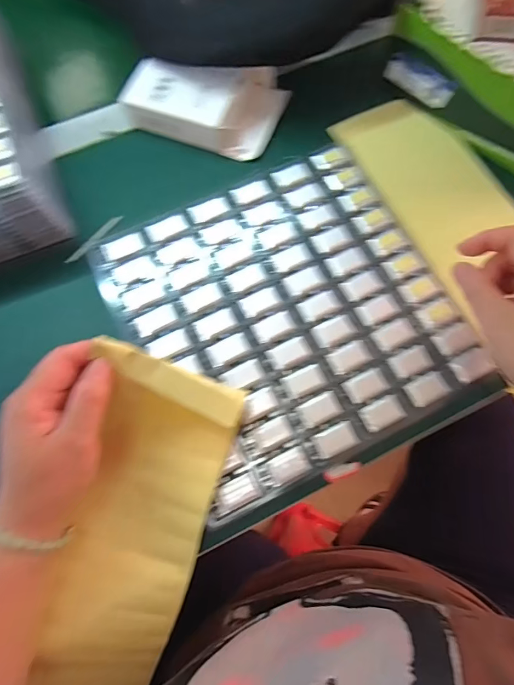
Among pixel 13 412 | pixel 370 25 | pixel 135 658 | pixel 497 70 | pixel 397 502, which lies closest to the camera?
pixel 13 412

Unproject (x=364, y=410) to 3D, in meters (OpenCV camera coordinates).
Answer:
(0.090, 0.057, 0.309)

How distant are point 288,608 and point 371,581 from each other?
0.077m

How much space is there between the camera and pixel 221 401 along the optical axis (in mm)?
286

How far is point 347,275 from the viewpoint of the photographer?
1.143ft

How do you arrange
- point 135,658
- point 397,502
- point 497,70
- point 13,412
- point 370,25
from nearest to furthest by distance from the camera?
point 13,412 → point 135,658 → point 497,70 → point 370,25 → point 397,502

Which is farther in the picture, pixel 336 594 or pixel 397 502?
pixel 397 502

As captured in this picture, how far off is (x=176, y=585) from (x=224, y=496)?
7.3 centimetres

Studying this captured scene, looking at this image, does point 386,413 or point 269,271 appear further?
point 269,271

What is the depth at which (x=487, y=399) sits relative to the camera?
1.000 feet

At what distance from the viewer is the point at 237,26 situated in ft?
1.685

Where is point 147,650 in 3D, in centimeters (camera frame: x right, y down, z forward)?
(-7.8, 23.3, 29.4)

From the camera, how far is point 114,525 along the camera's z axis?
299 millimetres

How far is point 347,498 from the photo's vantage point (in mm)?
974

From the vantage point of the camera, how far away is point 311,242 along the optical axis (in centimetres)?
36.0

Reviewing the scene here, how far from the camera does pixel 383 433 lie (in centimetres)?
30.2

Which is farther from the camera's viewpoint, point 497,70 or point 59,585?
point 497,70

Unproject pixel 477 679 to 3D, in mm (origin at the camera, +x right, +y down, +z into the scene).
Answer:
(121, 184, 196)

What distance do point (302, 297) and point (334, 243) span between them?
0.060 meters

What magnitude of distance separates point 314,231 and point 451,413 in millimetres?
199

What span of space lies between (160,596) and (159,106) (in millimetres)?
424

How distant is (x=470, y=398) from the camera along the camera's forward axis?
30.5 cm

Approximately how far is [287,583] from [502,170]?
447mm
